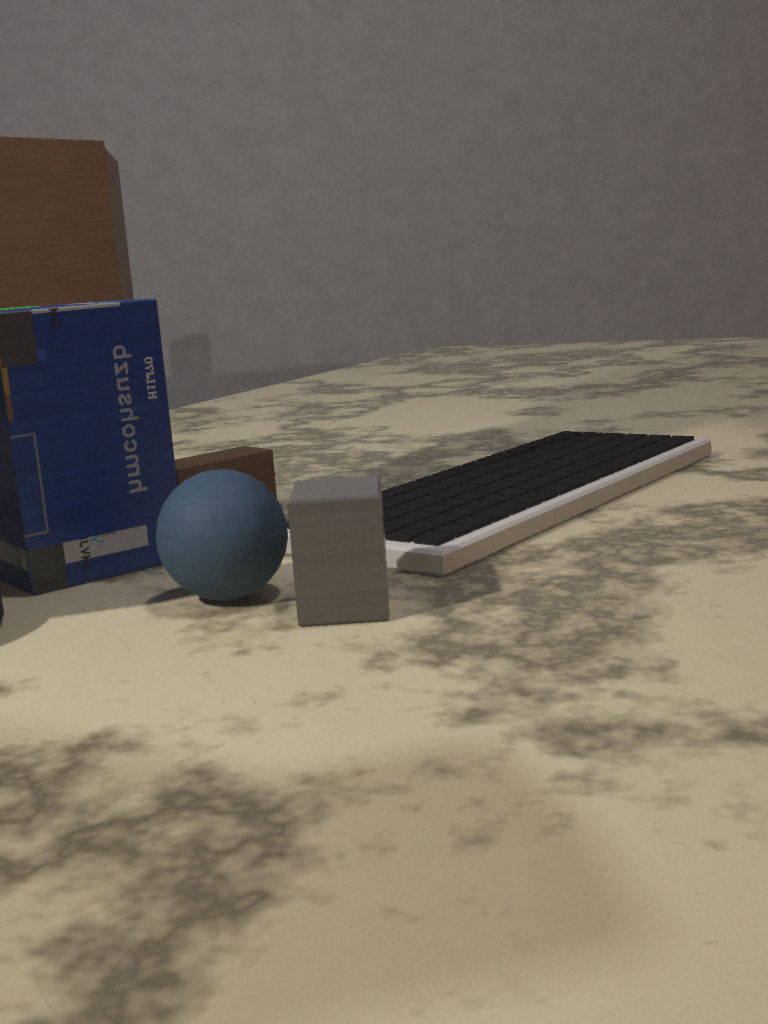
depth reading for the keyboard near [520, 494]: 714 mm
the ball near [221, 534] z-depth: 556 mm
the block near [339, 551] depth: 531 mm
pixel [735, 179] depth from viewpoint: 4212 mm
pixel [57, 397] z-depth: 619 mm
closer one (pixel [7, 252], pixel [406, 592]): pixel [406, 592]
